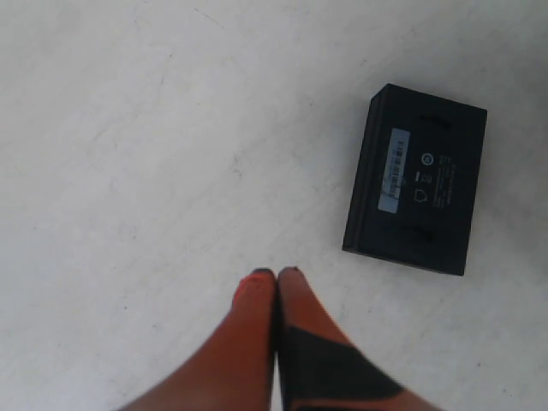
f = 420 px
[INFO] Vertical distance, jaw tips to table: 0.086 m
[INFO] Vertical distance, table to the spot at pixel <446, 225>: 0.023 m
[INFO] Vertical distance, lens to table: 0.208 m
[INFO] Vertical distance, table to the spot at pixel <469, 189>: 0.023 m
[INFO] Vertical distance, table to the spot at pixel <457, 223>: 0.023 m
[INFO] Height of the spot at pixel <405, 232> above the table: 0.023 m
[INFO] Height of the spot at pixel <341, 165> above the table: 0.000 m
